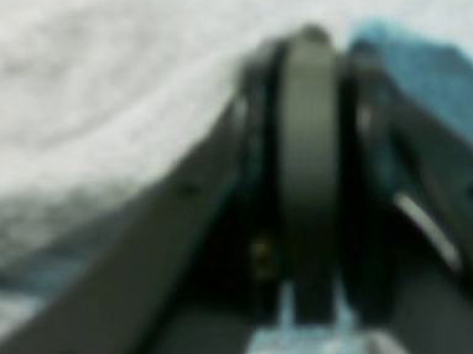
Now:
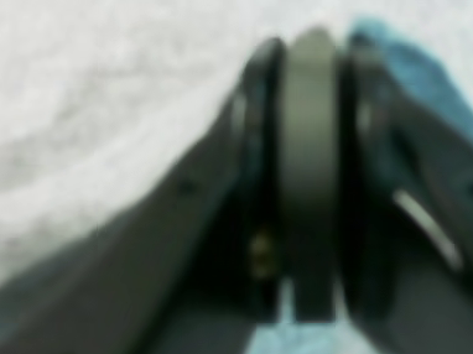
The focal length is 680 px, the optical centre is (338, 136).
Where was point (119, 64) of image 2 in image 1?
out of view
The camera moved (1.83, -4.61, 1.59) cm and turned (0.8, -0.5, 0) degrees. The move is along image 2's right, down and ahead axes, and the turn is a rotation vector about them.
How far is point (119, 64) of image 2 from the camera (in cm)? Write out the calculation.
Match in image 1: out of view, so can't triangulate
Depth by eye ≈ 24.7 cm
